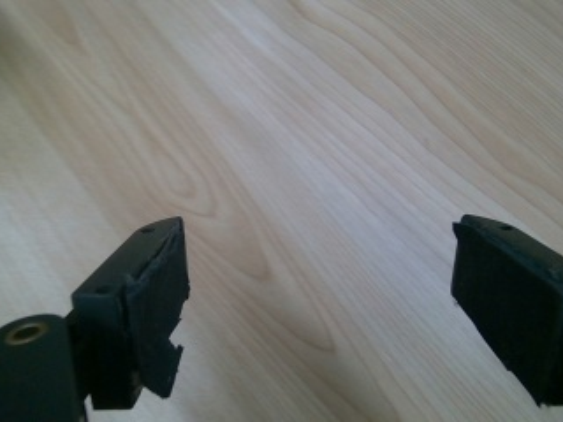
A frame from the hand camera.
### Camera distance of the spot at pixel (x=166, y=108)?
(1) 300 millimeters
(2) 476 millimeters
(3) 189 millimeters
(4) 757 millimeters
(3)

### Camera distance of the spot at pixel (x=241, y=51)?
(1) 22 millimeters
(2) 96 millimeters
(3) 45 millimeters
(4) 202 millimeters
(4)

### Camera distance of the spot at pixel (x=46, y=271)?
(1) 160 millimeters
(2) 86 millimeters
(1)

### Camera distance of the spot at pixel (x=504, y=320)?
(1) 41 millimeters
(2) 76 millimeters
(2)

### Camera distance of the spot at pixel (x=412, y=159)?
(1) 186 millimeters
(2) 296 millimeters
(1)

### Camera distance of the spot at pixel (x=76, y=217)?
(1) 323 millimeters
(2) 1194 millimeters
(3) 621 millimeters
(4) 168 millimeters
(4)

